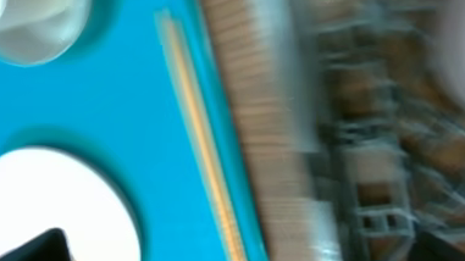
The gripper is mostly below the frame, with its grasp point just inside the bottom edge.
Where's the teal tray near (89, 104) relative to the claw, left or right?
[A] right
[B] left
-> [B]
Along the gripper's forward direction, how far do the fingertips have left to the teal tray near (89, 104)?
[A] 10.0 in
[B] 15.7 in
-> [A]
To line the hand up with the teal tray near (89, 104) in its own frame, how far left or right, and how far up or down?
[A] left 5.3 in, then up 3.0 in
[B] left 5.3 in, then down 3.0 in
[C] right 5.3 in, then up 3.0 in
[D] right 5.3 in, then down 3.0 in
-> [B]
